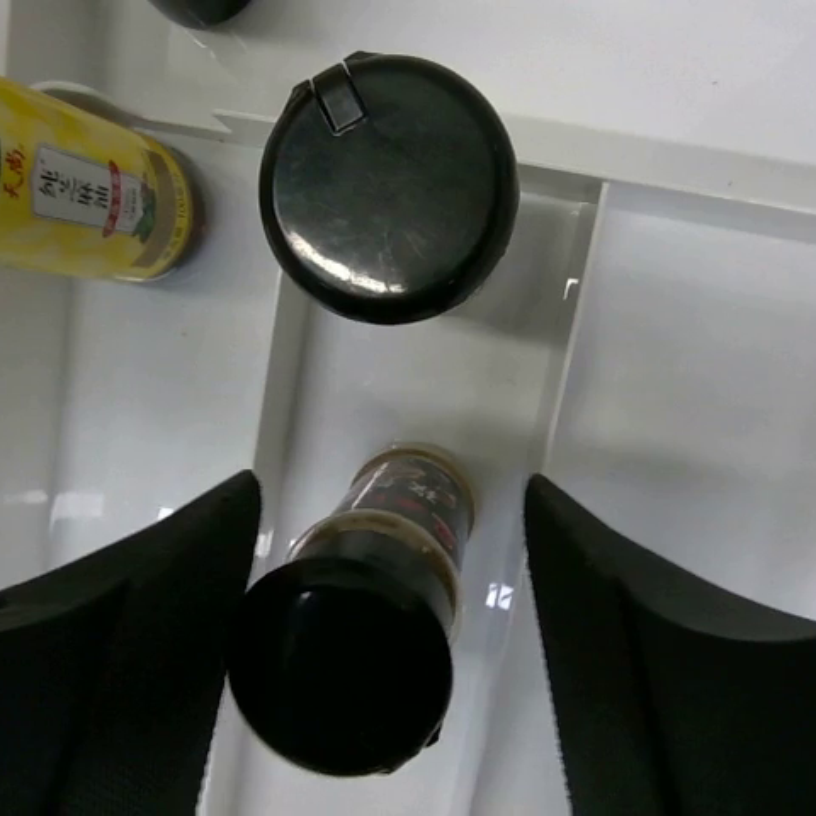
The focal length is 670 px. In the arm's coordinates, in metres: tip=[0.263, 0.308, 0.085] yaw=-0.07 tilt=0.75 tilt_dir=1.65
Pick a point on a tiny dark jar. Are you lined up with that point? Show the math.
Tiny dark jar: pixel (368, 655)
Spot straight below the gripper: (390, 488)
Gap right in the image ≈ 0.005 m (measured parallel to the ground, though from here the point appears left of the landing spot)
Gap up in the image ≈ -0.016 m
Image right, in the arm's axes = (cos(yaw), sin(yaw)) = (cos(-0.07), sin(-0.07)) = (0.998, -0.070)
Image up, in the arm's axes = (-sin(yaw), cos(yaw)) = (0.070, 0.998)
Move = gap right × image right + gap up × image up = 0.005 × (0.998, -0.070) + (-0.016) × (0.070, 0.998) = (0.004, -0.016) m
Goal = tip + move = (0.263, 0.308) + (0.004, -0.016) = (0.267, 0.292) m
Distance to move = √(0.004² + (-0.016)²) = 0.016 m
Lined up (within 0.02 m)? 0.016 < 0.02, so yes
